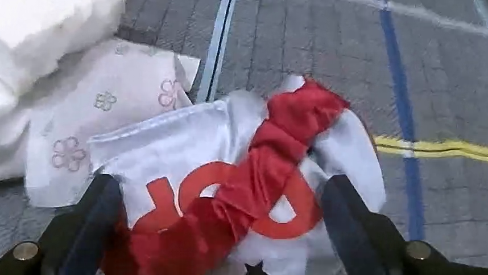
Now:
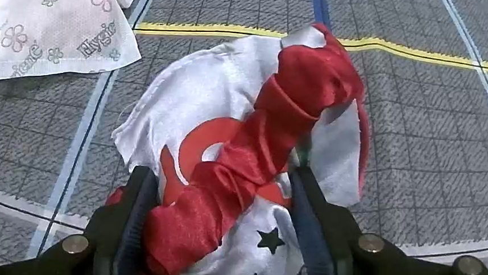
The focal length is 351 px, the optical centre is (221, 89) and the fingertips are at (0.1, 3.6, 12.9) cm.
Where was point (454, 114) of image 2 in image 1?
out of view
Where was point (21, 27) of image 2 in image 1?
[74, 140]
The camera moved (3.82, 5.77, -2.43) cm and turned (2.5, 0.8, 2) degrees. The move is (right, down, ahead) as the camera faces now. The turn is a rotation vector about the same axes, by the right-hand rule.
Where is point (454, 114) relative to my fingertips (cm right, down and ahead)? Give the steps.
Match in image 1: out of view, so can't triangulate
Depth ≈ 15.0 cm
Right of the camera ≈ 11.8 cm
Down from the camera ≈ 1.3 cm
Offset = (right, down, depth) - fingertips = (11.8, 1.3, 15.0) - (0.1, 3.6, 12.9) = (11.7, -2.3, 2.1) cm
Would closing now pinch that exact spot? no
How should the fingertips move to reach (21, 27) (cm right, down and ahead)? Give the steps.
Match in image 1: (74, 140)
Lens distortion: too large to triangulate
Depth ≈ 15.1 cm
Right of the camera ≈ -9.9 cm
Down from the camera ≈ -3.1 cm
Offset = (right, down, depth) - fingertips = (-9.9, -3.1, 15.1) - (0.1, 3.6, 12.9) = (-10.0, -6.7, 2.2) cm
Would closing now pinch that exact spot? no
